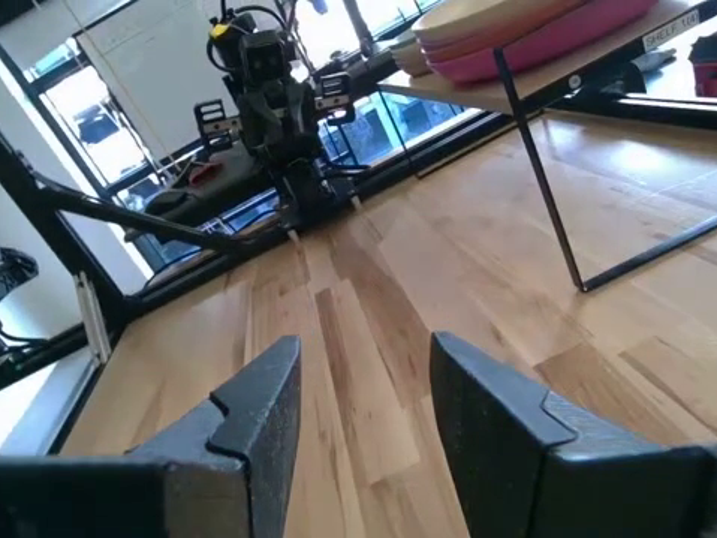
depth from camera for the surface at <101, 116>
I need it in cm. 312.3 cm
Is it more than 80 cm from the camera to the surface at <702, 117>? no
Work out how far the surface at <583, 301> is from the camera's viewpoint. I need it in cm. 35.5 cm
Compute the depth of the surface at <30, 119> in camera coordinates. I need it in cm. 297.7 cm
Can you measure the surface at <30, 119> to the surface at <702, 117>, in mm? 3591 mm
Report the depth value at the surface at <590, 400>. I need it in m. 0.283 m
